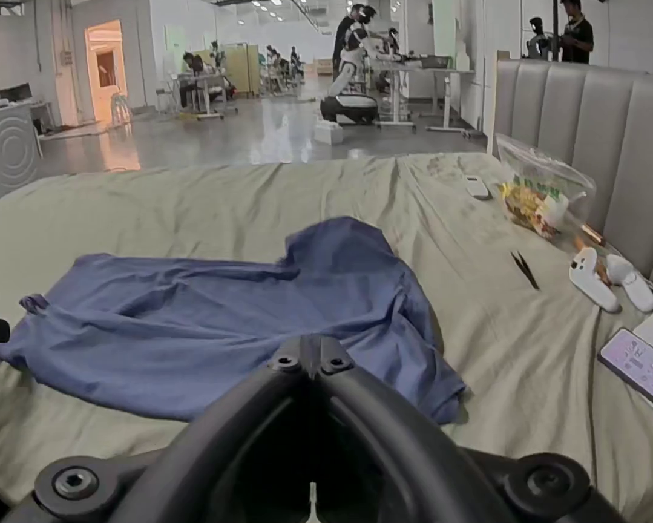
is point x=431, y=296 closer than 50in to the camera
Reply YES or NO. YES
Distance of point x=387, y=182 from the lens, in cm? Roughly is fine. 93
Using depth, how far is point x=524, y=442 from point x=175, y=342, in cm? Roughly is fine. 45
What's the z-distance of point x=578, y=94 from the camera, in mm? 586
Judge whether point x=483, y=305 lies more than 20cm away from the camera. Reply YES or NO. YES
